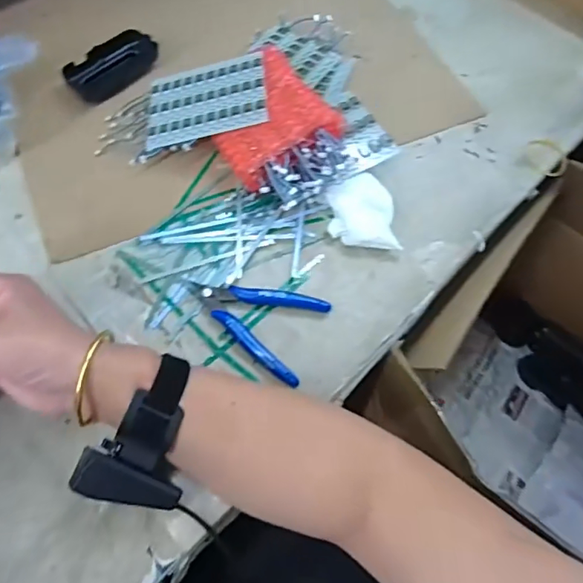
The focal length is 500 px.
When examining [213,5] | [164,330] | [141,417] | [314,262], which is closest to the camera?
[141,417]

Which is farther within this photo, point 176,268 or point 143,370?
point 176,268

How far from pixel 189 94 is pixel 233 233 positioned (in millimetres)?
159

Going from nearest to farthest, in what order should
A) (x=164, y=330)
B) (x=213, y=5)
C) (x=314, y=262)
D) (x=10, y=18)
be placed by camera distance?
1. (x=164, y=330)
2. (x=314, y=262)
3. (x=10, y=18)
4. (x=213, y=5)

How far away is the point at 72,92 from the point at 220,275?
0.875 feet

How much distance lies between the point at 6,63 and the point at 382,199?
398 millimetres

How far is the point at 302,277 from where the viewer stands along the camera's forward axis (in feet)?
1.523

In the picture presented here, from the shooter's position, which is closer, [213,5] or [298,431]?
[298,431]

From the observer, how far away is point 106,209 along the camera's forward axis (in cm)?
46.7

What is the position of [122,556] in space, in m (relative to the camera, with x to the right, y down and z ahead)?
(-0.118, 0.179, 0.361)

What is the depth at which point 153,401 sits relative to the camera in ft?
1.071

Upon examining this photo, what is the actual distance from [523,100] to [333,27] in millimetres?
251

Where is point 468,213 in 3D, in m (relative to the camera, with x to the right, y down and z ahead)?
(0.179, -0.082, 0.518)

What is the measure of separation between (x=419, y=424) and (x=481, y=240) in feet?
0.610

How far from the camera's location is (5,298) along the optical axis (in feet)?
1.076

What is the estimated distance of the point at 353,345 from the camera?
1.470 ft

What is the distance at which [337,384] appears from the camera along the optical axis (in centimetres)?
43.7

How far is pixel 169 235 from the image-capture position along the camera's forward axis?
0.457 m

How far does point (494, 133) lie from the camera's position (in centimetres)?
57.3

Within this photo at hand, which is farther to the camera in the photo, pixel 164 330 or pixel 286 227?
pixel 286 227

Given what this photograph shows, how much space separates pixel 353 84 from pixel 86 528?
1.695 ft

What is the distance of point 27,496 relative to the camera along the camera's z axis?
0.368 metres

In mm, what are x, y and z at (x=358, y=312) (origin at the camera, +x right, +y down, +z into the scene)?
(58, 16, 458)
